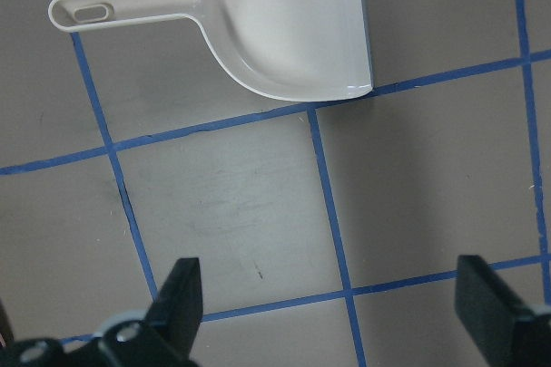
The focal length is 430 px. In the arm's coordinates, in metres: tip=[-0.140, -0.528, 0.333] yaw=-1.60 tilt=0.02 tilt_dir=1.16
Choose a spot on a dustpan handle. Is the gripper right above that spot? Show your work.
Dustpan handle: at (79, 13)
Where the gripper would land: (319, 133)
Gap right in the image ≈ -0.215 m
Gap up in the image ≈ 0.127 m
Image right, in the arm's axes = (cos(yaw), sin(yaw)) = (cos(-1.60), sin(-1.60)) = (-0.029, -1.000)
Image up, in the arm's axes = (-sin(yaw), cos(yaw)) = (1.000, -0.029)
Move = gap right * image right + gap up * image up = -0.215 * (-0.029, -1.000) + 0.127 * (1.000, -0.029) = (0.133, 0.211) m
New position = tip + move = (-0.140, -0.528) + (0.133, 0.211) = (-0.007, -0.317) m
Length of the move = sqrt(0.133^2 + 0.211^2) = 0.249 m
Lined up (within 0.02 m)? 0.249 >= 0.02, so no
